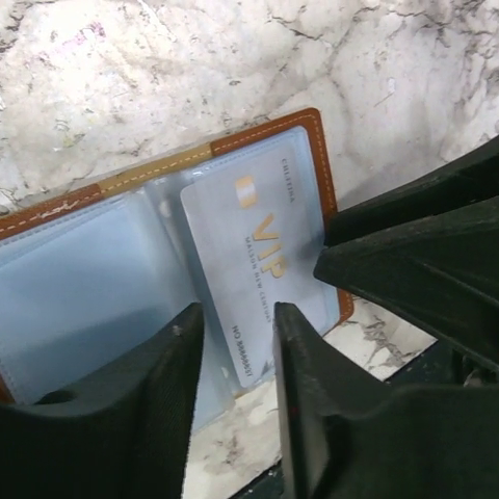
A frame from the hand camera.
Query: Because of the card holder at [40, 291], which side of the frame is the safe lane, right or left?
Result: right
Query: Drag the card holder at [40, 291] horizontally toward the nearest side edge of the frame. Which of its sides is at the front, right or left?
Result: left
